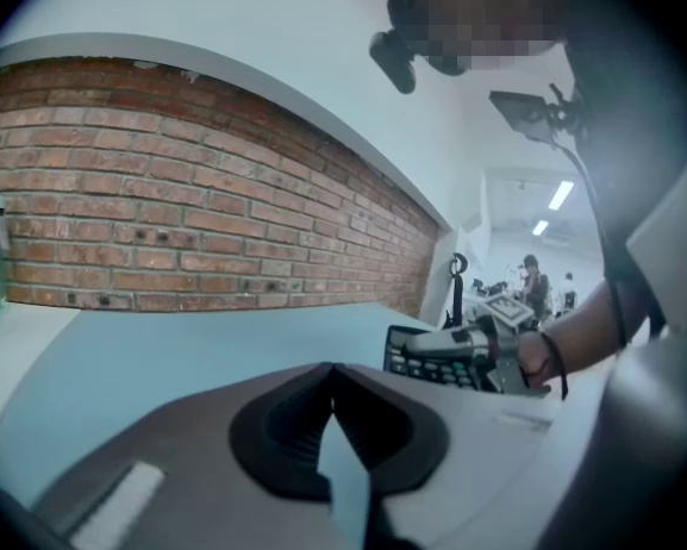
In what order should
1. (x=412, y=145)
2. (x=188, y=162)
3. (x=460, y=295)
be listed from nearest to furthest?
(x=188, y=162) < (x=412, y=145) < (x=460, y=295)

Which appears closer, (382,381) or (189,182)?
(382,381)

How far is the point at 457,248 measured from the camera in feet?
5.007

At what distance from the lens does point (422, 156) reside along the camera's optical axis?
83.9 centimetres

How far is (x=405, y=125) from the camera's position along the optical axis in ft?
2.252

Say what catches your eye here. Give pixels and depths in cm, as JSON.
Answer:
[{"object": "calculator", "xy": [437, 363], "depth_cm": 21.5}]

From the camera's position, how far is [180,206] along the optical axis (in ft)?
1.118

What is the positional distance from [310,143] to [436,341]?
68.3 centimetres

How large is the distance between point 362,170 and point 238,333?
0.794 metres

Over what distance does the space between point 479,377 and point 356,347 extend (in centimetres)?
35.0

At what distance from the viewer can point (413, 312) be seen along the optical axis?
61.62 inches

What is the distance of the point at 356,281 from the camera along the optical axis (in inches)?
34.99

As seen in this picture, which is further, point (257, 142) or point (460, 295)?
point (460, 295)

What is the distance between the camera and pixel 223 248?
0.445 m

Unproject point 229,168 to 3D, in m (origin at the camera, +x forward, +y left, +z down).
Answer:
(0.402, 0.310, -0.298)

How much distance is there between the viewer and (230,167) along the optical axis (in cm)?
40.3

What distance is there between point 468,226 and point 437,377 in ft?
6.003

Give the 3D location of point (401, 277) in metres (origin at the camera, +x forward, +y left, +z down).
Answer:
(1.234, -0.405, 0.020)
